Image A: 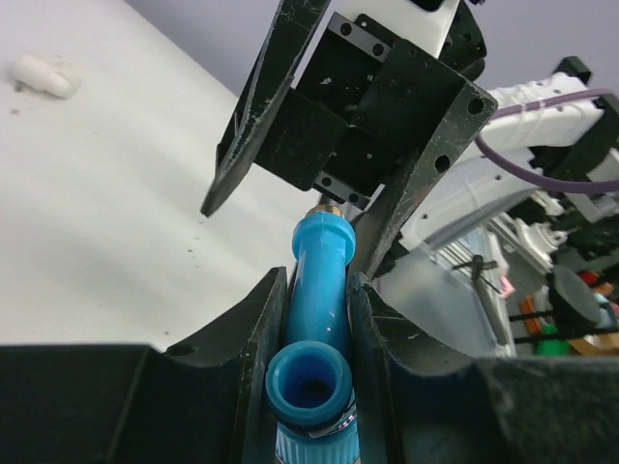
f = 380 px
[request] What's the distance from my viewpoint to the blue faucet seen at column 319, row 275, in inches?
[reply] 5.1in.
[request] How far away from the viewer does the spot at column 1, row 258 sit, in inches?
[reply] 13.5in.
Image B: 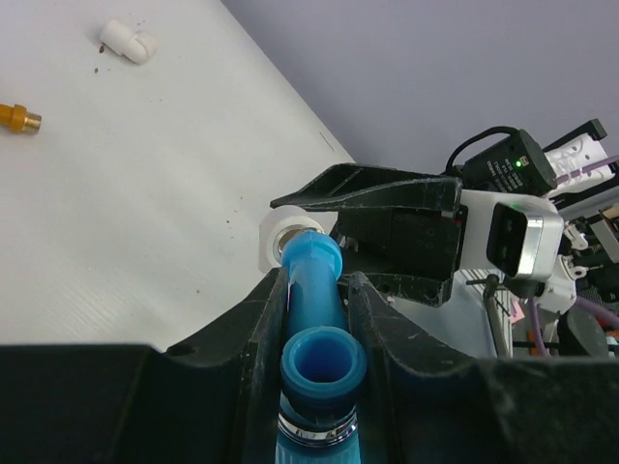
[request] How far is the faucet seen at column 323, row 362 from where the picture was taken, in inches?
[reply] 3.9in.
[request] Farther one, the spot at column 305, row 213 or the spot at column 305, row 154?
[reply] The spot at column 305, row 154.
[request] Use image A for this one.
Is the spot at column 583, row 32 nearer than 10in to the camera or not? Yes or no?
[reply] No.
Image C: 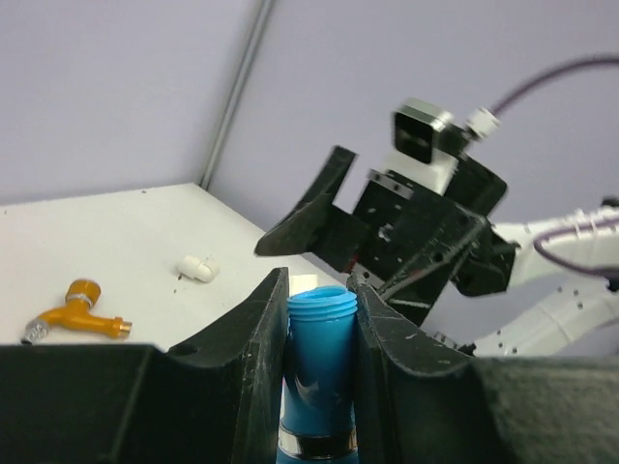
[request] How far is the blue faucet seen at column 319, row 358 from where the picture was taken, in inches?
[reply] 4.2in.
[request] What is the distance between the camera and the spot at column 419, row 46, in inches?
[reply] 30.3in.
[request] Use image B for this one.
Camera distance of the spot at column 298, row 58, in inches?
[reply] 31.3in.
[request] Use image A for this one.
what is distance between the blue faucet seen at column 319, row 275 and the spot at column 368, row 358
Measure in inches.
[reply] 2.4in.
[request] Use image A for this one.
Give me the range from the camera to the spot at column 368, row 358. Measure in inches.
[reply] 2.8in.
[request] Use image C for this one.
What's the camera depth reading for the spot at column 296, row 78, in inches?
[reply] 35.3in.
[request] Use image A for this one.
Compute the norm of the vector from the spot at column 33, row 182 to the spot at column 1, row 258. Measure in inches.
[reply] 3.8in.
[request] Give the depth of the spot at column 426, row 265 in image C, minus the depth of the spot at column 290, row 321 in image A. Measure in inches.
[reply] 5.6in.
